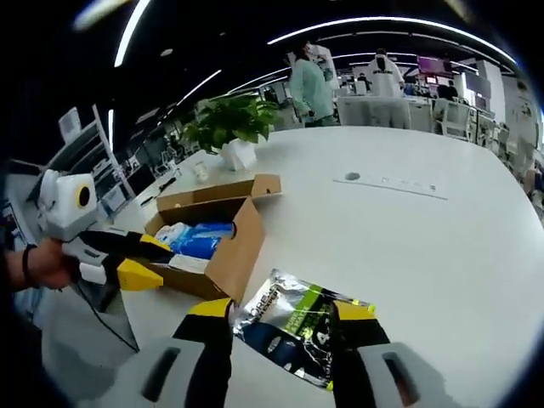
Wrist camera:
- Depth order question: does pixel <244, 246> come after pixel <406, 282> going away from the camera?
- Yes
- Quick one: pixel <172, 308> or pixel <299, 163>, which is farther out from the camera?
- Pixel <299, 163>
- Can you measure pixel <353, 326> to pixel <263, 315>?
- Around 0.181m
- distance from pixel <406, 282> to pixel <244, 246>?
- Around 0.243m
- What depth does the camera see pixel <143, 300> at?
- Around 0.282m
